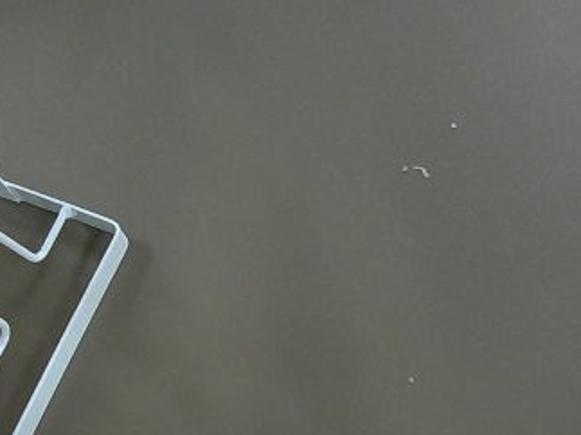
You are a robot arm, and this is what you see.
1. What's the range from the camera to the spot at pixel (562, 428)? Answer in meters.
0.311
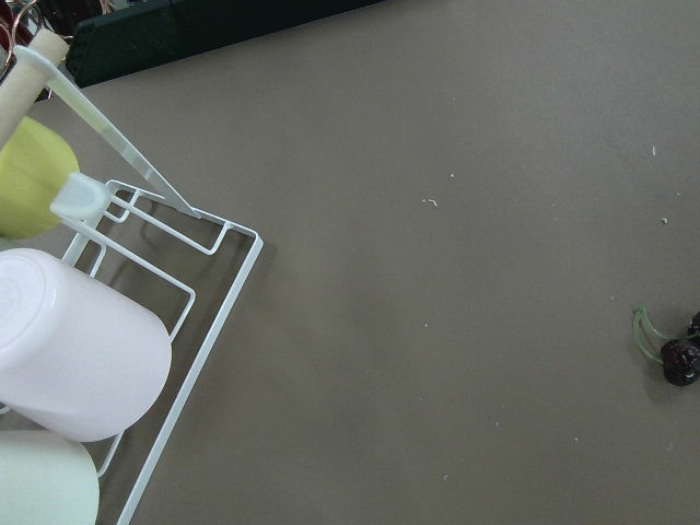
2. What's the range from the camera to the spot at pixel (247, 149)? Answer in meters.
0.402
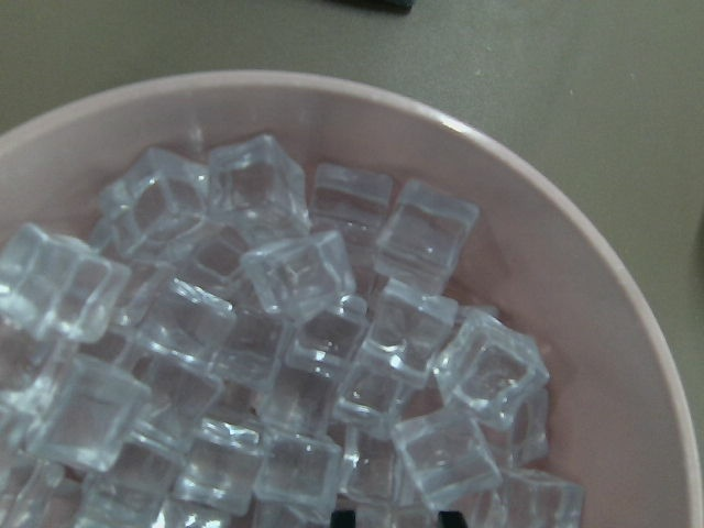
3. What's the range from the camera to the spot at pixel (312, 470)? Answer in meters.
0.157
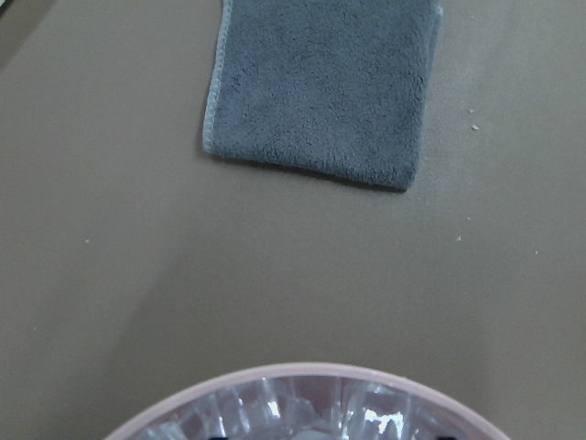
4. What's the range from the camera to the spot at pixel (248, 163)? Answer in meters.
0.246
